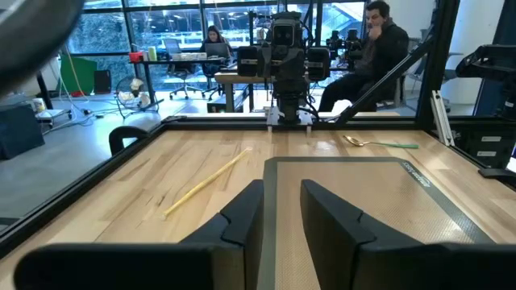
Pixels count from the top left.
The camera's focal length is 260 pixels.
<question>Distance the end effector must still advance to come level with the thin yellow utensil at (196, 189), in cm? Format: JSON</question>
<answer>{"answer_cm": 32}</answer>
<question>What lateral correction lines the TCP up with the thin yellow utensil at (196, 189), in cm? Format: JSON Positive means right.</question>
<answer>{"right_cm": -13}</answer>
